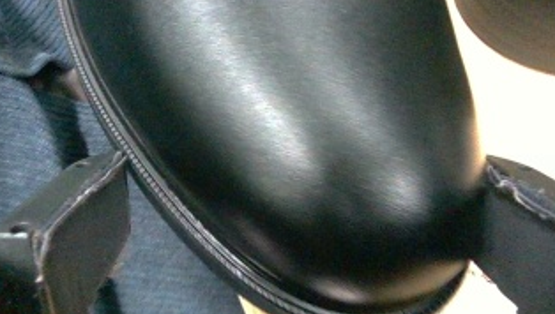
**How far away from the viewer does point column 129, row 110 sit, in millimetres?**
The camera is 80 millimetres from point column 129, row 110.

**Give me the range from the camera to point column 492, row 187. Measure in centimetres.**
It's 8.3 centimetres away.

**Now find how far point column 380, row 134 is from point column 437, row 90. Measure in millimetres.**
I get 17 millimetres.

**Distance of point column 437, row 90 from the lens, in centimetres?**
Estimated at 8.0 centimetres.

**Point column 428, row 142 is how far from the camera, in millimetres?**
Point column 428, row 142 sits about 77 millimetres away.

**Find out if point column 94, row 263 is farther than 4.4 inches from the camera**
no

